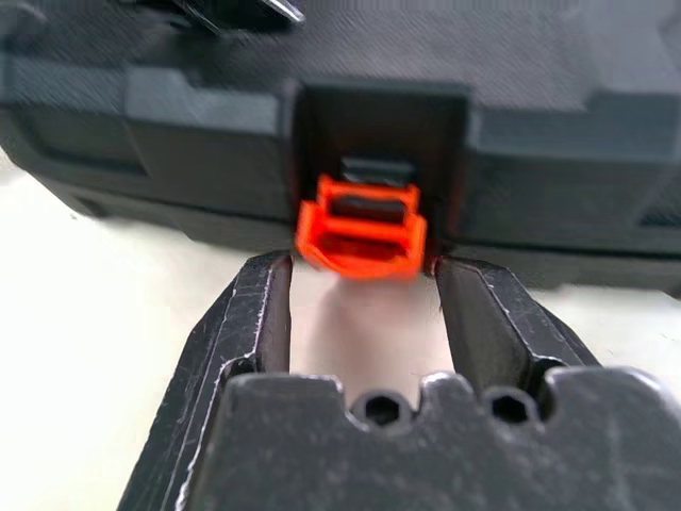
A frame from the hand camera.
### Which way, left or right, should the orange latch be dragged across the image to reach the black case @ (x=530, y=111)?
right

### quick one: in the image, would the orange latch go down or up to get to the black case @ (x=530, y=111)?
up

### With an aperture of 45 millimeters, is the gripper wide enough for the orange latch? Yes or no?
yes

